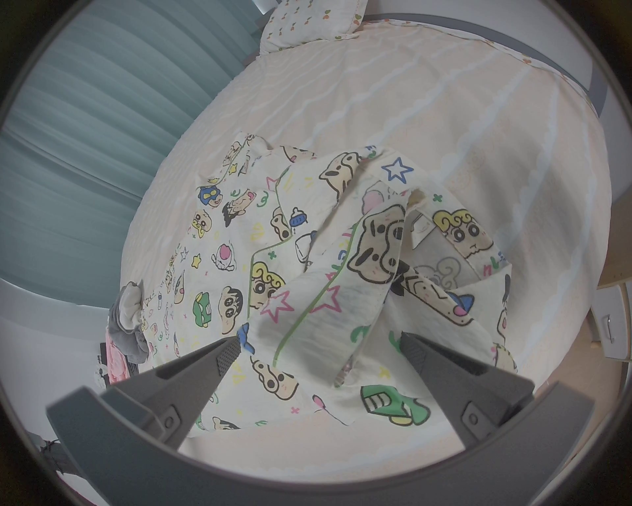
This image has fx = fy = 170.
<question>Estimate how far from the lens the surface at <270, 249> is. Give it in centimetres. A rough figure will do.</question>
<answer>The surface at <270, 249> sits about 16 cm away.</answer>
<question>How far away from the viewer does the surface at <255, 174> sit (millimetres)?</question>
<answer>I'd estimate 180 mm.</answer>
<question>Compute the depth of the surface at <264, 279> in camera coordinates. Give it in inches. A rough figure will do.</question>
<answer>About 6 in.</answer>
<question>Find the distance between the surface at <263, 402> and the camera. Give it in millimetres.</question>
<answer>Maybe 117 mm.</answer>
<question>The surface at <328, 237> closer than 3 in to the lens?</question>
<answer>No</answer>
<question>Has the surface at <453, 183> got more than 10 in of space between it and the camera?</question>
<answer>No</answer>
